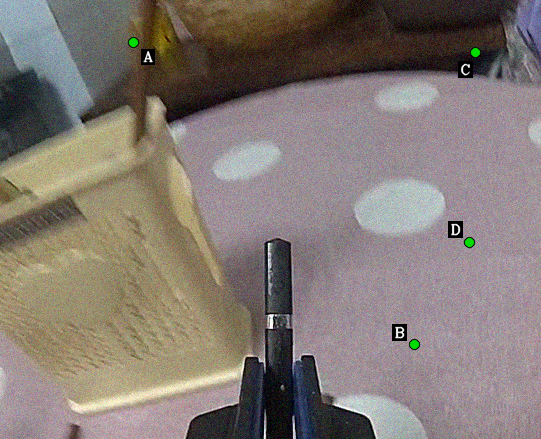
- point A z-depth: 111.6cm
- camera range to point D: 31.8cm
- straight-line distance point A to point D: 102.5cm
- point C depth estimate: 67.0cm
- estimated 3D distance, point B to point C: 56.1cm
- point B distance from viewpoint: 26.7cm
